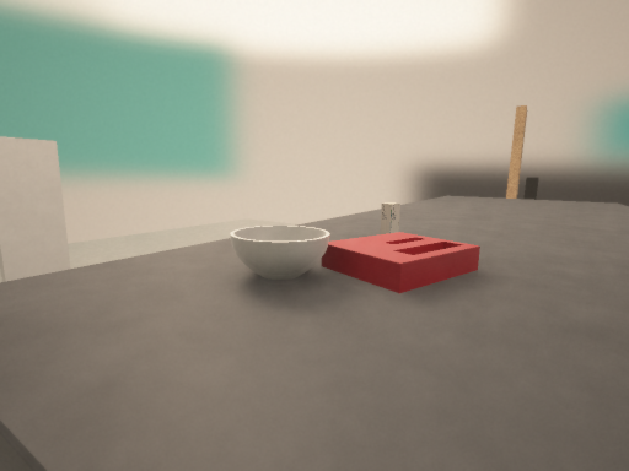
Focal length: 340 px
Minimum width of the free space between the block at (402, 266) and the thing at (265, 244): 0.7 cm
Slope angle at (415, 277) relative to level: 90 degrees
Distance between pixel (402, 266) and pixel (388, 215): 26.5 cm
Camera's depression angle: 10 degrees
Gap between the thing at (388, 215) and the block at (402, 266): 8.9 cm
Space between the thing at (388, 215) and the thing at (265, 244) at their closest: 20.8 cm
